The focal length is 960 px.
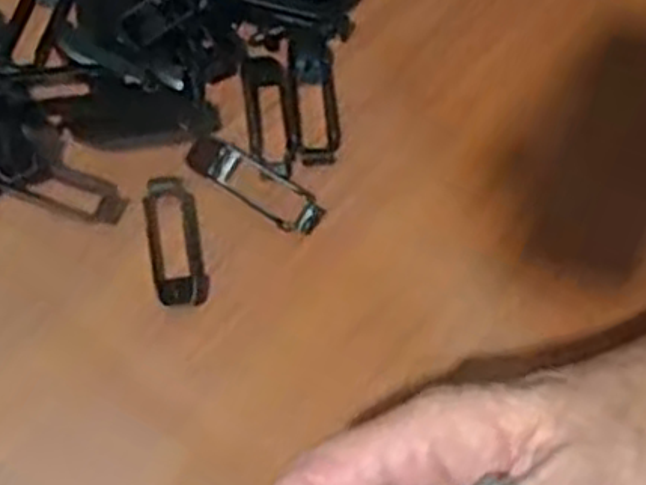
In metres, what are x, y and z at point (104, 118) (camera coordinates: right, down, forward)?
(-0.089, -0.051, 0.389)

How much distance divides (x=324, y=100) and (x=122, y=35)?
8.8cm

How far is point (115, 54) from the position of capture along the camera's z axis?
1.288ft

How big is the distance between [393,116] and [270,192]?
0.068 meters

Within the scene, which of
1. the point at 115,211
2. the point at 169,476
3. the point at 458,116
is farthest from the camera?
the point at 458,116

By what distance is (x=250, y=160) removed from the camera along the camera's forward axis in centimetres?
38.7

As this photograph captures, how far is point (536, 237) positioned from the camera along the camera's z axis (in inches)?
15.79

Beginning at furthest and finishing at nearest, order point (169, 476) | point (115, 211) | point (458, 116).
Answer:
point (458, 116)
point (115, 211)
point (169, 476)

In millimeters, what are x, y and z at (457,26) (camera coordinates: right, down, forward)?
(61, -99, 448)

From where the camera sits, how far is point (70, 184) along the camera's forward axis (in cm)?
38.3

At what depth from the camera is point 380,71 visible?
0.426 m

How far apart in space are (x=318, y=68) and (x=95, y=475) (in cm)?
19.1

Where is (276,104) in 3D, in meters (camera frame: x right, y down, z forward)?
(-0.020, -0.058, 0.405)

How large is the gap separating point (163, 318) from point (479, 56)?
0.190 metres

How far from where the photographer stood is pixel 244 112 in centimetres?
39.9

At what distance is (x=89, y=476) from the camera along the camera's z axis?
13.34 inches

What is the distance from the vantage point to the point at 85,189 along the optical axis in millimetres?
382

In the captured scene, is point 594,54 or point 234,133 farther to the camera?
point 594,54

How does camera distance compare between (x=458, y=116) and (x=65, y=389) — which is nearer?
(x=65, y=389)

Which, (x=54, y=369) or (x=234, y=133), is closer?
(x=54, y=369)

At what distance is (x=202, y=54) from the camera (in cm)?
40.2

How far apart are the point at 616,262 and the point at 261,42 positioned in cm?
17.5

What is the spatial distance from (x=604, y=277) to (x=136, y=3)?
22.2 cm
